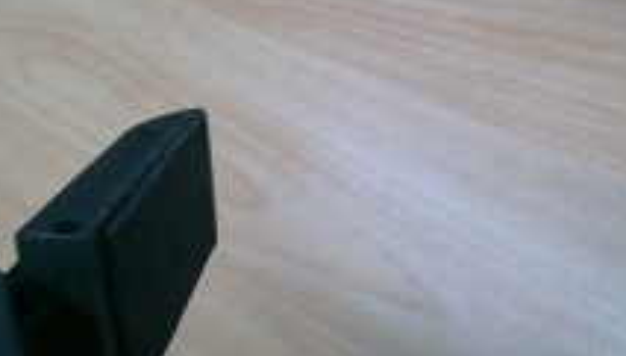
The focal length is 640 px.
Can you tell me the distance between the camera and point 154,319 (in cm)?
8.0

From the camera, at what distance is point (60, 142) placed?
181mm

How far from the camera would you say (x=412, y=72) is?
17.2 centimetres

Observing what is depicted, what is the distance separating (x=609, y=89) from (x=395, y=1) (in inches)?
2.72

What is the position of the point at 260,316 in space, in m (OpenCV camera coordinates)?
(-0.011, 0.029, 0.139)

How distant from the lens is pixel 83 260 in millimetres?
68

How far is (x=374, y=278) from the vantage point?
0.14 m

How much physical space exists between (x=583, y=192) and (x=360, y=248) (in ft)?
0.17

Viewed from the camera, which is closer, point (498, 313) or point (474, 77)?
point (498, 313)

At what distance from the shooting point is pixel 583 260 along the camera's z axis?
13.1cm

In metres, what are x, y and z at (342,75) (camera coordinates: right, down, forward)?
(0.009, -0.029, 0.176)

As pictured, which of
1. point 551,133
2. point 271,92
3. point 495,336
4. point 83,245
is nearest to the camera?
point 83,245

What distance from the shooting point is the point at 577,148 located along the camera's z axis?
0.481 feet

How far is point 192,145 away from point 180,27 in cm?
11.8

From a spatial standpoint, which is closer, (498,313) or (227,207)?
(498,313)

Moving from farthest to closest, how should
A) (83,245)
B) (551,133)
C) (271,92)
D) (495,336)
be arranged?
1. (271,92)
2. (551,133)
3. (495,336)
4. (83,245)

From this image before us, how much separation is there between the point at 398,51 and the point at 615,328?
0.09 m

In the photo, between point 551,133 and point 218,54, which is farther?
point 218,54

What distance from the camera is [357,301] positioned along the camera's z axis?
5.39 inches

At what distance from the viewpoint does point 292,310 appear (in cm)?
13.9

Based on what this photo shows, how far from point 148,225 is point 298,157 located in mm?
86

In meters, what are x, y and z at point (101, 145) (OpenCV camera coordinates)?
(-0.056, -0.009, 0.178)

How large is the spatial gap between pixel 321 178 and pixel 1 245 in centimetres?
7.9
